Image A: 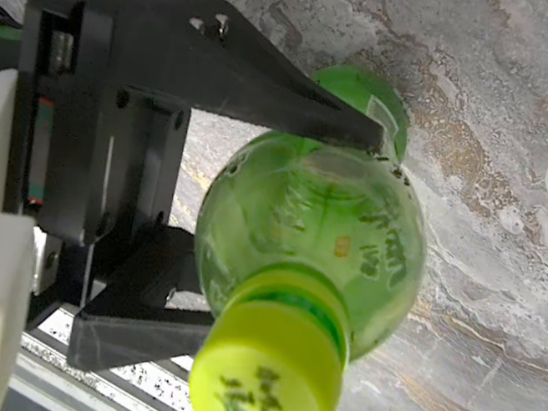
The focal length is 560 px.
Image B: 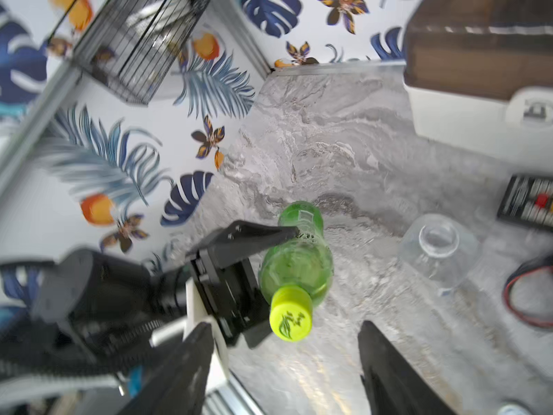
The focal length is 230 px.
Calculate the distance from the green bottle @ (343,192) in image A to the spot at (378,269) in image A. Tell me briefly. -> Looks like 2.1cm.
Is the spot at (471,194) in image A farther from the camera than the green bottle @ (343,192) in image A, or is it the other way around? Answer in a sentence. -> The spot at (471,194) in image A is deeper.
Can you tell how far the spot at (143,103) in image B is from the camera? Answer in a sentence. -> It's about 60.1cm away.
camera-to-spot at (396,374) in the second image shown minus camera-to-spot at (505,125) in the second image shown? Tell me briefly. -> Estimated -23.2cm.
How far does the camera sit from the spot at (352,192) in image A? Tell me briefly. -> Looks like 15.0cm.
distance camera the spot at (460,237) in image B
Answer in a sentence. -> It's 20.2cm away.
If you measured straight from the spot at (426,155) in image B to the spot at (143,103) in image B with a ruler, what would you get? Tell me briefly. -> Straight line: 66.3cm.
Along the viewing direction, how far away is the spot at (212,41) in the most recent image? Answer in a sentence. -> It's roughly 67.2cm from the lens.
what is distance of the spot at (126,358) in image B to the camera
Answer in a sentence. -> I'd estimate 20.7cm.
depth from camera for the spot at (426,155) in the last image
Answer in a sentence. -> The depth is 42.8cm.
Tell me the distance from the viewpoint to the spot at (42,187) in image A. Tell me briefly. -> Depth: 17.3cm.
